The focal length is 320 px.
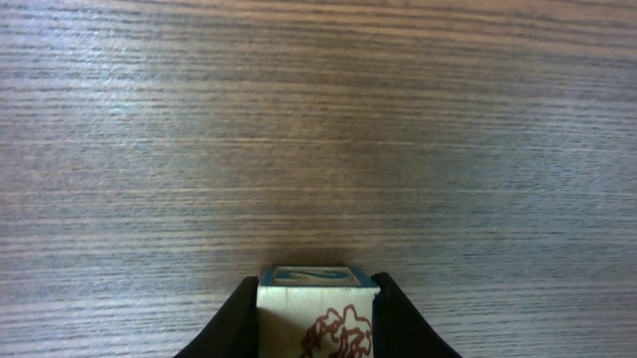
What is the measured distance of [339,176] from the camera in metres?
0.101

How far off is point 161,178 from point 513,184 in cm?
11.2

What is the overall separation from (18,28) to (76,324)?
8.6 centimetres

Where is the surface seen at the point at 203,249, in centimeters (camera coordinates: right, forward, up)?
(-3.6, 9.9, -2.1)

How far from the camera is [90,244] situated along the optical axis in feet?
0.312

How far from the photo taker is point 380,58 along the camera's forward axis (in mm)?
96

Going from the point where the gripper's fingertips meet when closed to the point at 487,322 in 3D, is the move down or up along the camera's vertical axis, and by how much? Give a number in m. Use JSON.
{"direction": "down", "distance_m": 0.018}

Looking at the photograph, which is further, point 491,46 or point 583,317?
point 583,317

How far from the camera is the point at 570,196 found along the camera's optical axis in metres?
0.111

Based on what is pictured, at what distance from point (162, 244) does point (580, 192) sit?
0.460 feet

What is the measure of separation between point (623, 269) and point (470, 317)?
2.41 inches

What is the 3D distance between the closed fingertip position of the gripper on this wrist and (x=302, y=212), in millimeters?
25

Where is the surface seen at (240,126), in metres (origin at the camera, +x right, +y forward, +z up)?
(-0.023, 0.095, 0.016)

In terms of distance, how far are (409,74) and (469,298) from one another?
0.080 meters

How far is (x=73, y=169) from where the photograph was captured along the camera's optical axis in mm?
91

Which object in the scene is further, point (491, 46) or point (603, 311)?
point (603, 311)

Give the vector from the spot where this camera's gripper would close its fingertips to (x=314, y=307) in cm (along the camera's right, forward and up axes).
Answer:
(0.0, -2.0, 0.4)

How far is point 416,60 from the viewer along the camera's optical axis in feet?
0.320

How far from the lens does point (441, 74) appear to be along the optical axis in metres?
0.099

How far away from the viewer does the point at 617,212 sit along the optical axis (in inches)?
4.51

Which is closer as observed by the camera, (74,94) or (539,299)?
(74,94)

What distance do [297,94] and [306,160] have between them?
2.0cm

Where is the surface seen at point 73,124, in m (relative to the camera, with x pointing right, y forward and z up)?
(-0.069, 0.090, 0.015)

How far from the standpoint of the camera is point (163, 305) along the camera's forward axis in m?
0.101

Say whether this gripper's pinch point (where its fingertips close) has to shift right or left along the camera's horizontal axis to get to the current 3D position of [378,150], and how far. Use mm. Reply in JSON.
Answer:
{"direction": "right", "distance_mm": 20}
